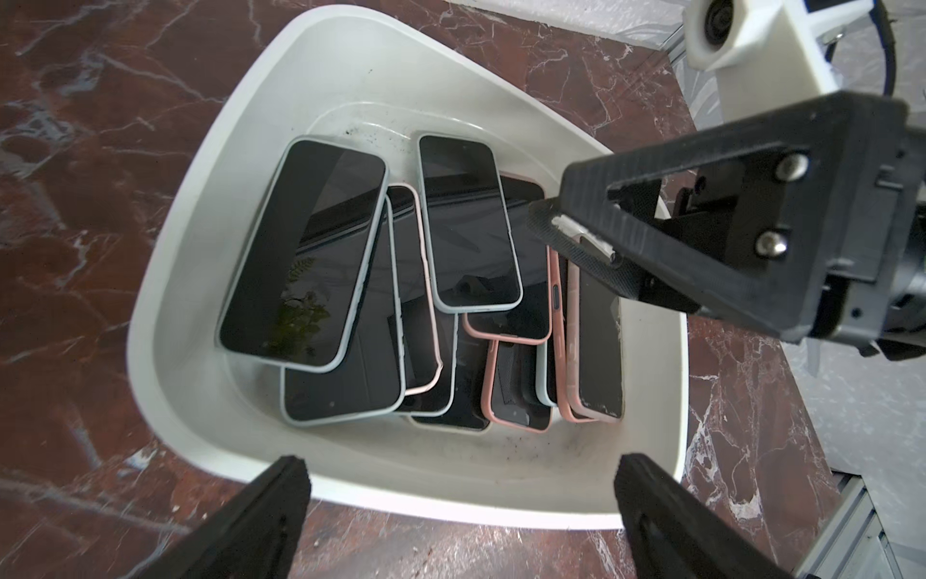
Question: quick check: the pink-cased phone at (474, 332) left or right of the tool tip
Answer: Confirmed: right.

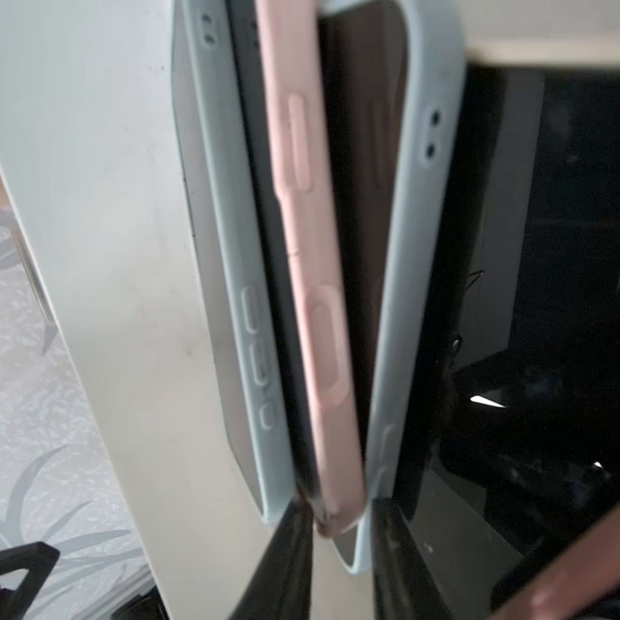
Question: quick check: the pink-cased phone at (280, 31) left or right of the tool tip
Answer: Confirmed: left.

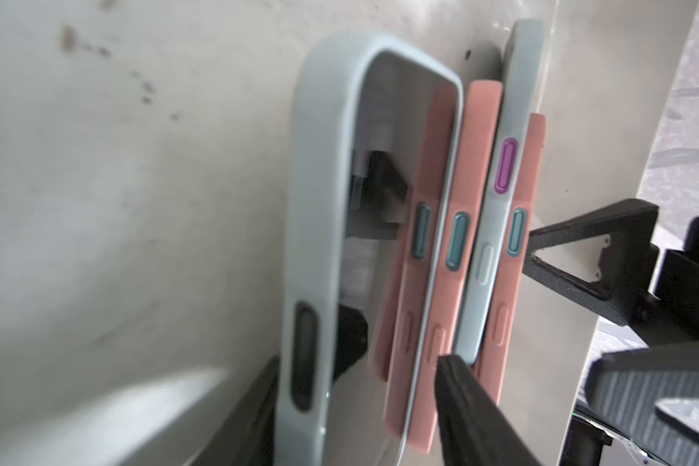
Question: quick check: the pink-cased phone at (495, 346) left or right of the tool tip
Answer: Confirmed: right.

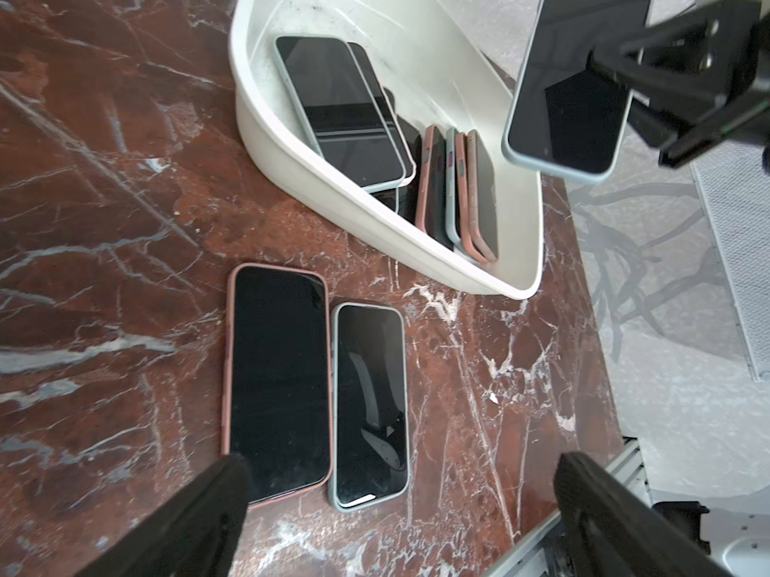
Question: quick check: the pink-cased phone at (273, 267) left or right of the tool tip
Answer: Confirmed: left.

